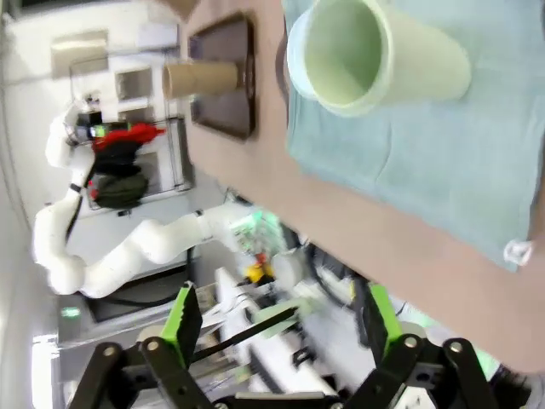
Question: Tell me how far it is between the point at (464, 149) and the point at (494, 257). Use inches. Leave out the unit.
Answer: 5

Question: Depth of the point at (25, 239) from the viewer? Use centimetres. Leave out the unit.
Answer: 315

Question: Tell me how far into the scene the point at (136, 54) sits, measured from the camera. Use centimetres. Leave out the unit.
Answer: 327

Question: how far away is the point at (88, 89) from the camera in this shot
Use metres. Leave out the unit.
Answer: 3.09

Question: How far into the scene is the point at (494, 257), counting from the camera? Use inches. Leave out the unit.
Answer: 11

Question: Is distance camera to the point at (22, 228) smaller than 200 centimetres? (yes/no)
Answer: No

